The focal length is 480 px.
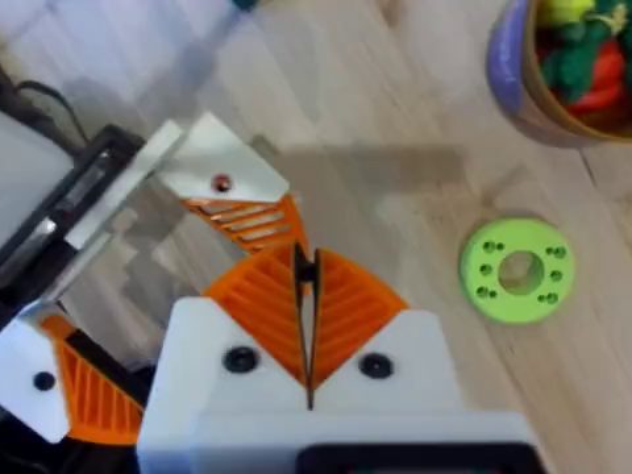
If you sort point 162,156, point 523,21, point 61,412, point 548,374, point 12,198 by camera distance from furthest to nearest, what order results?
point 548,374 → point 523,21 → point 61,412 → point 162,156 → point 12,198

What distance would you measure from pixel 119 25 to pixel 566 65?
1.075ft

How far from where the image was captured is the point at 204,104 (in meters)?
0.390

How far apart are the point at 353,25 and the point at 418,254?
19.5cm

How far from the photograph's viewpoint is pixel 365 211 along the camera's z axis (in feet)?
1.334

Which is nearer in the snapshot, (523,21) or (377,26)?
(523,21)

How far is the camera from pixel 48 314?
0.250m

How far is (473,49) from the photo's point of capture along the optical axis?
0.385 metres

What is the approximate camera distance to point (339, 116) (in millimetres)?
393

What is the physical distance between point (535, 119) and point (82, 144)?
1.161ft

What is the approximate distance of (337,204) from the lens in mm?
405

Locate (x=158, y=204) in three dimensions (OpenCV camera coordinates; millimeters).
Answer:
(-133, -27, 403)

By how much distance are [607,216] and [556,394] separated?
0.162 metres

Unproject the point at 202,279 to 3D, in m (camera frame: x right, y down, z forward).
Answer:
(-0.099, 0.037, 0.414)

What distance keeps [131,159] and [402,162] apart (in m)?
0.245

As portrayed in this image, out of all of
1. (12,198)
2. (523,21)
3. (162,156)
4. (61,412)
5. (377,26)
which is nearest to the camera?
(12,198)

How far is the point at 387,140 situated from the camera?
39.7 centimetres

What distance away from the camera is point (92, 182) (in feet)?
0.679

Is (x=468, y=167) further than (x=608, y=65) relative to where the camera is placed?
Yes

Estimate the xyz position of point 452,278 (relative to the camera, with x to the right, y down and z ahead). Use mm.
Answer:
(116, 36, 417)

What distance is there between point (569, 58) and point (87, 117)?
356 millimetres

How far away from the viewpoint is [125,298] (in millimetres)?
416

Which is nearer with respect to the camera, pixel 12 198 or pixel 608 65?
pixel 12 198
